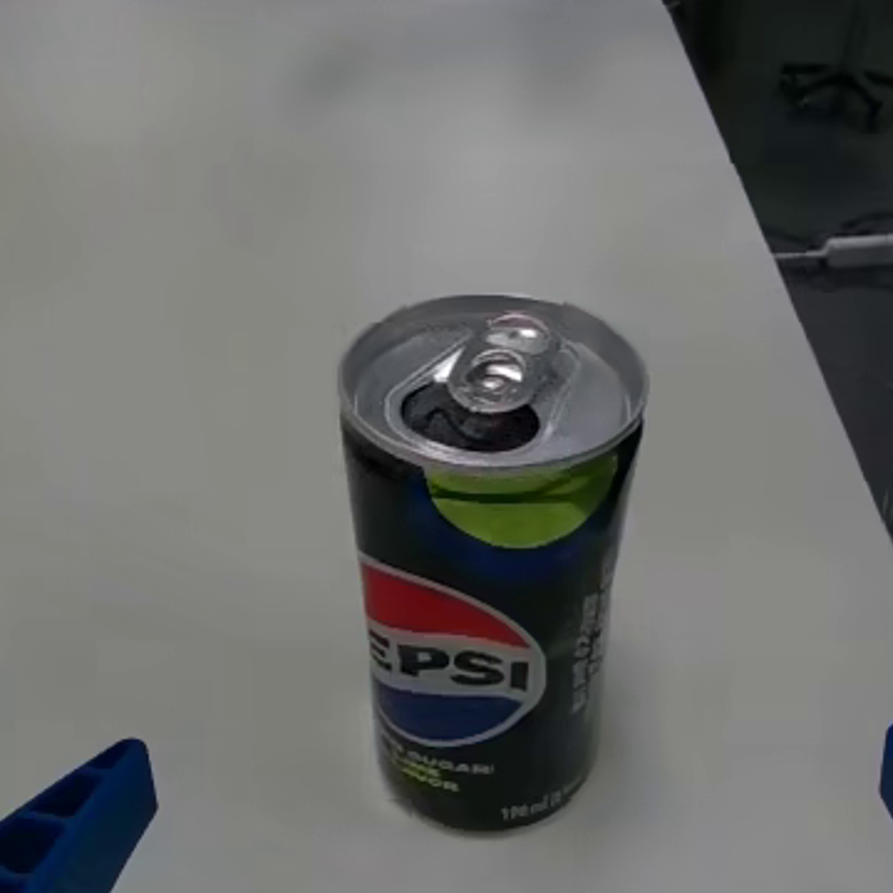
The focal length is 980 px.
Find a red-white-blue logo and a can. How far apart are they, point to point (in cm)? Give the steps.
Red-white-blue logo: at (432, 666), depth ≈ 17.8 cm
Can: at (487, 477), depth ≈ 14.7 cm
Difference across the image ≈ 3.6 cm
Depth difference = 17.8 − 14.7 = 3.1 cm
Straight-line distance = √(difference across the image² + depth difference²) = √(3.6² + 3.1²) = 4.8 cm
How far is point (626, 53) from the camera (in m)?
0.655
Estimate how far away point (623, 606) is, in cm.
26.5
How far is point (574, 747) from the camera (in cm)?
20.4
